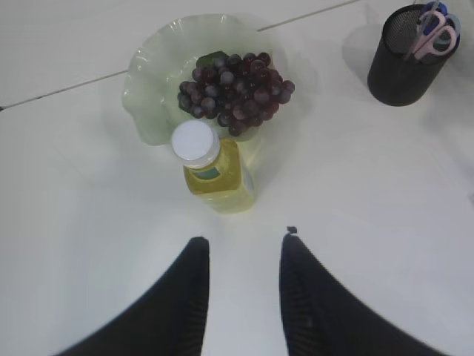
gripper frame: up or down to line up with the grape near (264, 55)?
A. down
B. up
B
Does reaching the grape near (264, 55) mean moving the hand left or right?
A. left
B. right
B
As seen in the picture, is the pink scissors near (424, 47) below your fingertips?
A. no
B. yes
A
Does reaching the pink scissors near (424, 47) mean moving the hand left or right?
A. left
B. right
B
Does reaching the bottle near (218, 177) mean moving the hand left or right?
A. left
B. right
A
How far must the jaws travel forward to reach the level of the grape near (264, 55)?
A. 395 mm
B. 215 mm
A
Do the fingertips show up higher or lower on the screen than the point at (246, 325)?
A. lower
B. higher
B
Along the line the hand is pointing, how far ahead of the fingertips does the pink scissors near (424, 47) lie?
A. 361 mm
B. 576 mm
A
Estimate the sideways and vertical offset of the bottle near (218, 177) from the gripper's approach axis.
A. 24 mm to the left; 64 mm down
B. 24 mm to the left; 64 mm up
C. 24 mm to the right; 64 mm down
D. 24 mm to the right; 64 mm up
A
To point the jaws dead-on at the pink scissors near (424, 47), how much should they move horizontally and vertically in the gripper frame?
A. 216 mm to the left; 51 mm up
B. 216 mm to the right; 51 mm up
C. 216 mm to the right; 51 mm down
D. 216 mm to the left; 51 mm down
B
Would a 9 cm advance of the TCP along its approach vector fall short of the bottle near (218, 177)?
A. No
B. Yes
B
